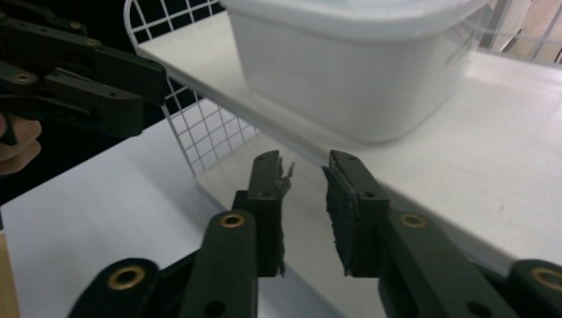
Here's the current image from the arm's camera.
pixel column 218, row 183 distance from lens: 0.394 m
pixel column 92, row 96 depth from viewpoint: 0.127 m
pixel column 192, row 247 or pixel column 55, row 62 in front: pixel column 55, row 62
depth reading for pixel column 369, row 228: 0.074 m
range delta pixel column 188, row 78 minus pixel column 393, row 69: 0.103 m
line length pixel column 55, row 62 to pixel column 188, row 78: 0.087 m
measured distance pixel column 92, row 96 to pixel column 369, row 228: 0.128 m
